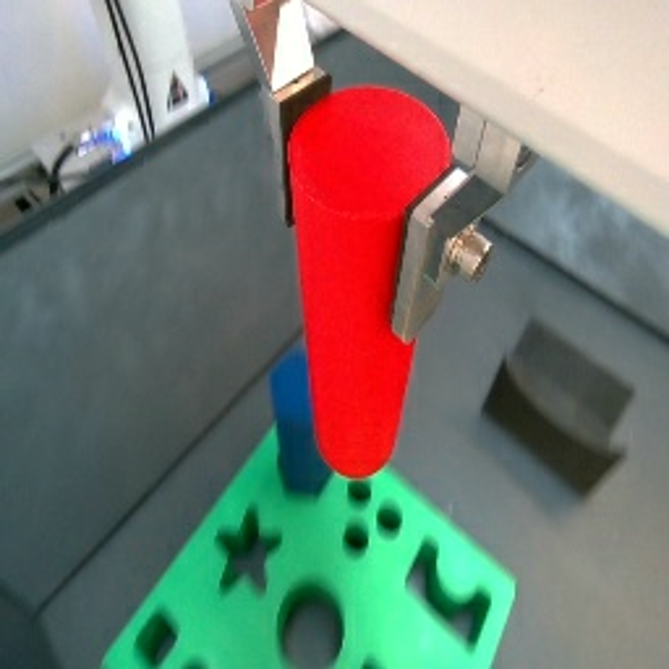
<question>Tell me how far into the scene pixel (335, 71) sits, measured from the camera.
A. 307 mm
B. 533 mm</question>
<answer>B. 533 mm</answer>
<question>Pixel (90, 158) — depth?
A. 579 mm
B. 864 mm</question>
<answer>A. 579 mm</answer>
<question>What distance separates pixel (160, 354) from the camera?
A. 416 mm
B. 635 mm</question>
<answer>A. 416 mm</answer>
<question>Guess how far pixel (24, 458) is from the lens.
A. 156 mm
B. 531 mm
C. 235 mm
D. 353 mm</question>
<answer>D. 353 mm</answer>
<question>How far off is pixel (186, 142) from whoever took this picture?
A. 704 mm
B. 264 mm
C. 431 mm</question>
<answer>C. 431 mm</answer>
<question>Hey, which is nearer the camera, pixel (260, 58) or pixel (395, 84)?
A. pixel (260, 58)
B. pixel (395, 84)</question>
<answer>A. pixel (260, 58)</answer>
